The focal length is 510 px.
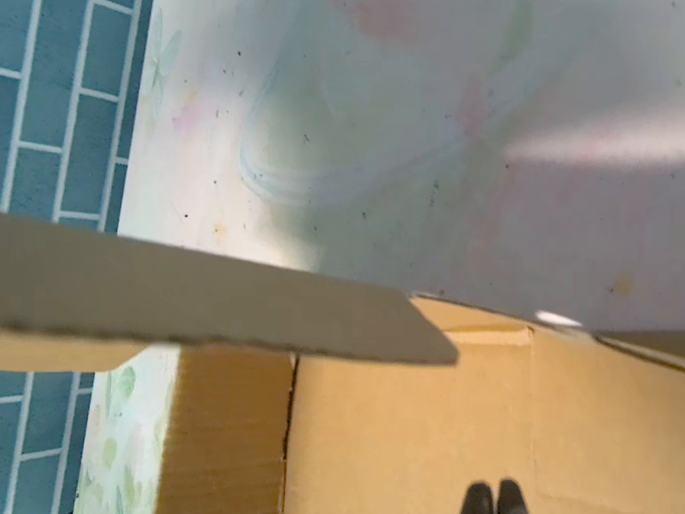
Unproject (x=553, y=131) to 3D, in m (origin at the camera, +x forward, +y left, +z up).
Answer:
(0.148, -0.065, 0.036)

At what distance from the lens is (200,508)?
258mm

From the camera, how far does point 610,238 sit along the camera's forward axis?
0.130 m

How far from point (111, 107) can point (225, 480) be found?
510 mm

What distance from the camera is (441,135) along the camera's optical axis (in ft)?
0.638

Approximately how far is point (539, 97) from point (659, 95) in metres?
0.042

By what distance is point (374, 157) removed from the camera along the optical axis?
23.2 cm

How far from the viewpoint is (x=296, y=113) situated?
0.301 m

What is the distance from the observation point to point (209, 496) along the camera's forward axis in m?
0.259

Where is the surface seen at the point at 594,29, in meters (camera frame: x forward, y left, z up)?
(0.137, -0.074, 0.064)

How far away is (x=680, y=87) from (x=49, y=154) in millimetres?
655

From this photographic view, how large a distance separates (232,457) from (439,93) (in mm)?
178

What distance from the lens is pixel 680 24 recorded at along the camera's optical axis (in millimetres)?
114

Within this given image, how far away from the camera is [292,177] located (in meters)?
0.299

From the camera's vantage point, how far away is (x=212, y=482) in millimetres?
260

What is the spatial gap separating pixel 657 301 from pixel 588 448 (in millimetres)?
42

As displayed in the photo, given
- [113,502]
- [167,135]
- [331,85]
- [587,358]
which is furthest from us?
[113,502]

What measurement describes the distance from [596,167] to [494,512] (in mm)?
93

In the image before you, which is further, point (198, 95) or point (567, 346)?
point (198, 95)

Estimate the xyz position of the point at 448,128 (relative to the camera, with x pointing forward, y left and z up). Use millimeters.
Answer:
(191, -41, 46)

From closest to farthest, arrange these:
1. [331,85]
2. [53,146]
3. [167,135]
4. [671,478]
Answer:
1. [671,478]
2. [331,85]
3. [167,135]
4. [53,146]

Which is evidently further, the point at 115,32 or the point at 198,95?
the point at 115,32

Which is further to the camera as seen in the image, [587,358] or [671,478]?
[587,358]
